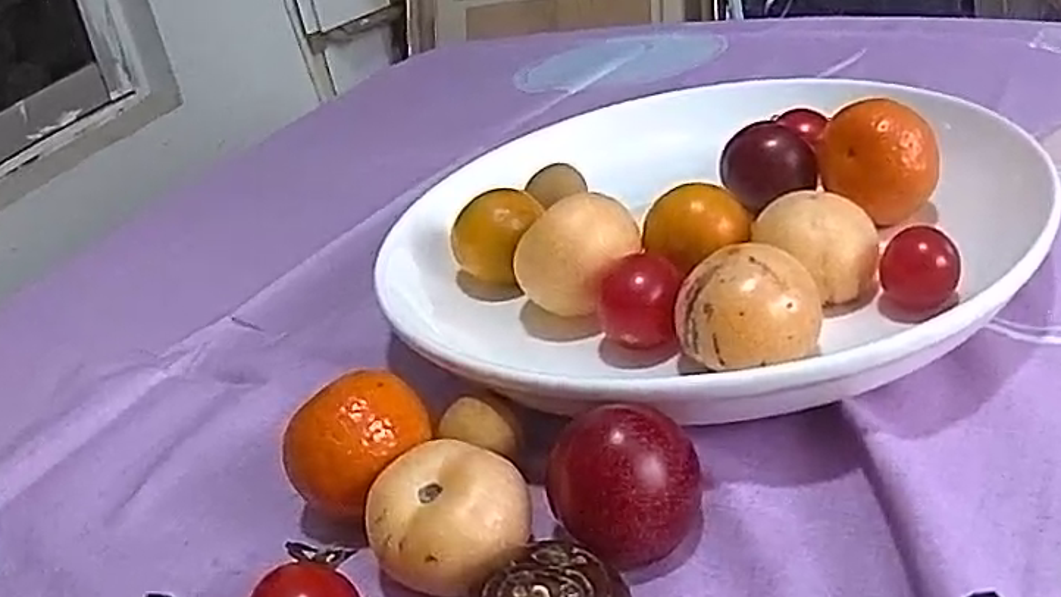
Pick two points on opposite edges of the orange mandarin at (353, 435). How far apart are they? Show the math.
Real span ≈ 4.5 cm
Endpoints: (302, 498), (401, 378)
Span in pixels = √((401 - 302)² + (498 - 378)²) = 156 px
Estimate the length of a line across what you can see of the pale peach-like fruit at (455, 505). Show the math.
Real span ≈ 4.3 cm
Endpoints: (380, 568), (509, 461)
Span in pixels = √((509 - 380)² + (568 - 461)²) = 168 px
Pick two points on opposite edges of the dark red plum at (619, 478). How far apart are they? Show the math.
Real span ≈ 4.1 cm
Endpoints: (560, 435), (692, 531)
Span in pixels = √((692 - 560)² + (531 - 435)²) = 163 px
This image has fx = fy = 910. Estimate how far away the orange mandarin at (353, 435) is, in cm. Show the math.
Depth = focal length × real span / span in pixels = 910 × 4.5 / 156 = 26.2 cm
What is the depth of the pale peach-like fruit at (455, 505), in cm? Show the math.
Depth = focal length × real span / span in pixels = 910 × 4.3 / 168 = 23.3 cm
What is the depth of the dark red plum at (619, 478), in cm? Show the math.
Depth = focal length × real span / span in pixels = 910 × 4.1 / 163 = 22.9 cm
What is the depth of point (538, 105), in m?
0.603
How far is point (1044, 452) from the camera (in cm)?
22.7
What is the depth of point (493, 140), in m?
0.556
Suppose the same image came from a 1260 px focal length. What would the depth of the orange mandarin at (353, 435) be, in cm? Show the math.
Depth = focal length × real span / span in pixels = 1260 × 4.5 / 156 = 36.3 cm
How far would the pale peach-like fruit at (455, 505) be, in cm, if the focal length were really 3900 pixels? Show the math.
Depth = focal length × real span / span in pixels = 3900 × 4.3 / 168 = 99.8 cm
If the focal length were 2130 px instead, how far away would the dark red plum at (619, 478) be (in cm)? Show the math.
Depth = focal length × real span / span in pixels = 2130 × 4.1 / 163 = 53.6 cm
